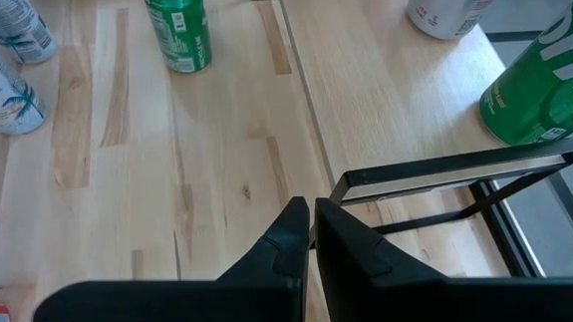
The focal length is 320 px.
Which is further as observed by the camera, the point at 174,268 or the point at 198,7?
the point at 198,7

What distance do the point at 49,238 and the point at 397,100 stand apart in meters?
0.37

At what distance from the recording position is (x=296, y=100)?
17.29 inches

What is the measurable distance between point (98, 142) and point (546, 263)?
5.093ft

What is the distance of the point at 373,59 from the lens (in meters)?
0.29

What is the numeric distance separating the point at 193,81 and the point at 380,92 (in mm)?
267

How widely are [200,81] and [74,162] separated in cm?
18.2

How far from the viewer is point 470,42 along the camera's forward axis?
1.014 ft

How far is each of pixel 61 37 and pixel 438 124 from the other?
0.50m

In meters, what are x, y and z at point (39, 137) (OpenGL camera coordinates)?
(-0.292, 0.028, -0.379)

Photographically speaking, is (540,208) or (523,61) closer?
(523,61)

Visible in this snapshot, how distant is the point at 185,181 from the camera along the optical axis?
0.37m

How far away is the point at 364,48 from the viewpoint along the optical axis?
0.29 meters

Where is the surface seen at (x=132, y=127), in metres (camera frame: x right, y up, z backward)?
(-0.190, 0.042, -0.397)

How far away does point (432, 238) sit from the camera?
1.219 feet

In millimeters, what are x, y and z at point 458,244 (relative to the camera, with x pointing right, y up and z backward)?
(199, -96, -371)

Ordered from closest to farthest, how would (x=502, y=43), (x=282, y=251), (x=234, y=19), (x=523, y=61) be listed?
(x=282, y=251)
(x=523, y=61)
(x=234, y=19)
(x=502, y=43)

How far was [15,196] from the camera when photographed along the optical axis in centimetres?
34.6

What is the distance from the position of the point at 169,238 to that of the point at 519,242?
1.279 ft

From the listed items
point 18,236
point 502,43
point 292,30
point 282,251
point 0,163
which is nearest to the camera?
point 282,251

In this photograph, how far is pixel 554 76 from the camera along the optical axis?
19.9 cm

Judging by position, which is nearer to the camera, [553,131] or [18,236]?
[553,131]

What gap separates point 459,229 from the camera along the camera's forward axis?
380 millimetres
